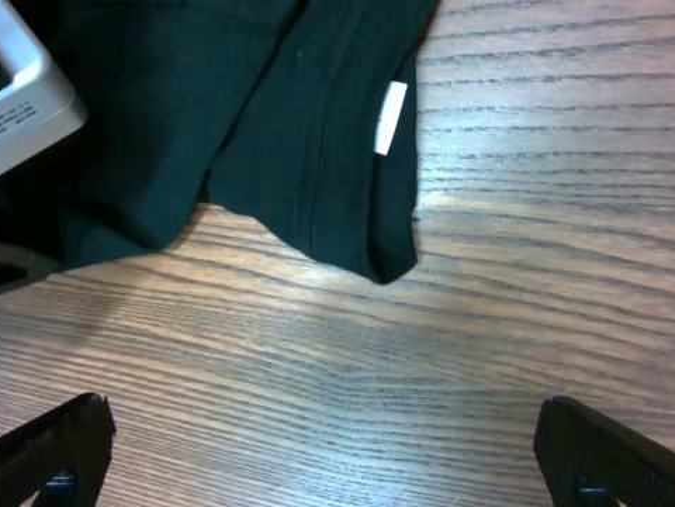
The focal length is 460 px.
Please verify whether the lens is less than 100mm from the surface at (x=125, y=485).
no
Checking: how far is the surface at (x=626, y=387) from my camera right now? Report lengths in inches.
6.7
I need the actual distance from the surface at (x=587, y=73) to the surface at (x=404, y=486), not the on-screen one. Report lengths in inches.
6.9
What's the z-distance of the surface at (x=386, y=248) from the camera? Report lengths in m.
0.183
